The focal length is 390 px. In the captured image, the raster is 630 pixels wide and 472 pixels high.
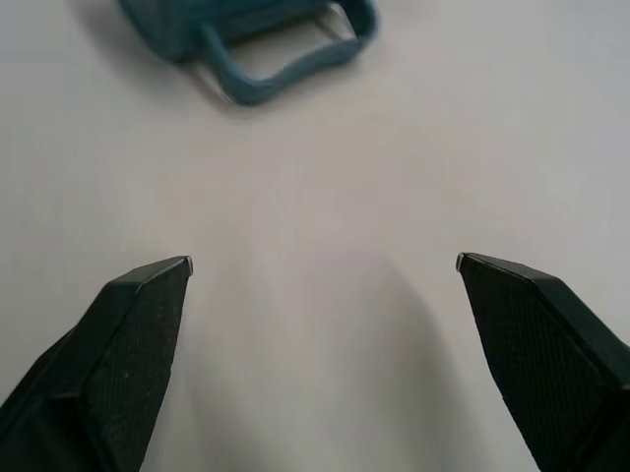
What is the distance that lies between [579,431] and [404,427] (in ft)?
0.166

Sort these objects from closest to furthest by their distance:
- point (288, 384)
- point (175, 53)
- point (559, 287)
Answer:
point (559, 287)
point (288, 384)
point (175, 53)

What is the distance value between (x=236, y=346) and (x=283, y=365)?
13 millimetres

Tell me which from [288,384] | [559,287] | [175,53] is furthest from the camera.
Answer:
[175,53]

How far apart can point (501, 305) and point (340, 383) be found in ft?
0.157

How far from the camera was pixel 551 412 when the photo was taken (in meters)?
0.065

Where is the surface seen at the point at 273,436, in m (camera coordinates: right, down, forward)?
(-0.009, 0.051, 0.097)

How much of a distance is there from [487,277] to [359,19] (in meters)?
0.133

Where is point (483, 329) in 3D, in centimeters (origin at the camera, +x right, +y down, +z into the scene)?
(4.0, 2.2, 9.0)

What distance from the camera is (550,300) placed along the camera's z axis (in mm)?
67

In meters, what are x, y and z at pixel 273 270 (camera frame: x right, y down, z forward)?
(-0.011, 0.011, 0.116)

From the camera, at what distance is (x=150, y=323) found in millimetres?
75

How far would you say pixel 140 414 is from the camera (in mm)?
70

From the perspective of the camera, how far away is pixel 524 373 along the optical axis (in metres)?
0.073

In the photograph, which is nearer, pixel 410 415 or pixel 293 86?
pixel 410 415

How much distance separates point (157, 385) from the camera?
78 millimetres

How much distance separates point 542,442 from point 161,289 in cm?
7.8

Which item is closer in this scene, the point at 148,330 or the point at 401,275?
the point at 148,330

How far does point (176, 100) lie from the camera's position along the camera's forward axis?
0.475 feet

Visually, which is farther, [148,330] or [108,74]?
[108,74]

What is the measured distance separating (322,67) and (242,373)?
126 millimetres

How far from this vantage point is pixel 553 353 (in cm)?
6.5

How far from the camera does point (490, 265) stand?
0.283 ft
